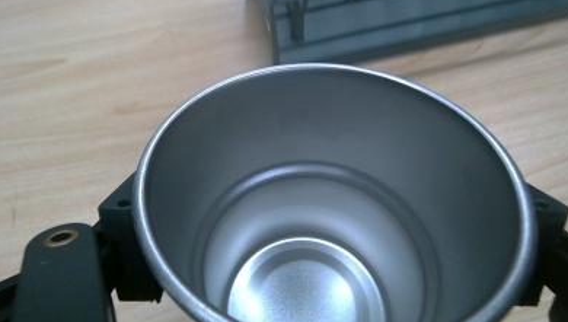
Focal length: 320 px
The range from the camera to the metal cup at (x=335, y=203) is 4.6 inches.
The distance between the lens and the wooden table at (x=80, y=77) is 8.4 inches.
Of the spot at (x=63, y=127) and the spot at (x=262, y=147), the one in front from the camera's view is the spot at (x=262, y=147).
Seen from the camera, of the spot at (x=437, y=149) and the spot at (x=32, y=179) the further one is the spot at (x=32, y=179).
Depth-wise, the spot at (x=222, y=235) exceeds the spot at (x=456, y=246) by 0.9 inches.
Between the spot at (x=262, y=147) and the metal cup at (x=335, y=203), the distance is 1.4 inches.
